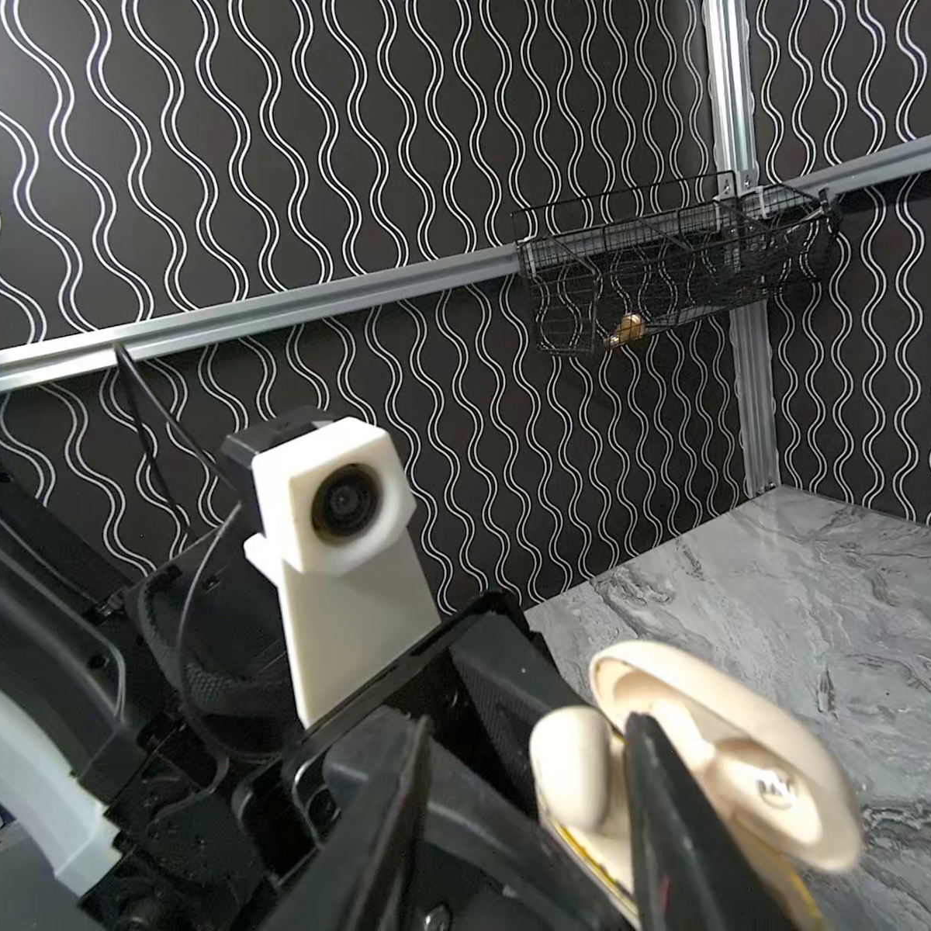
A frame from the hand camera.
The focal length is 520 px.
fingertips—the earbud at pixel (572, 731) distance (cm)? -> 1.0
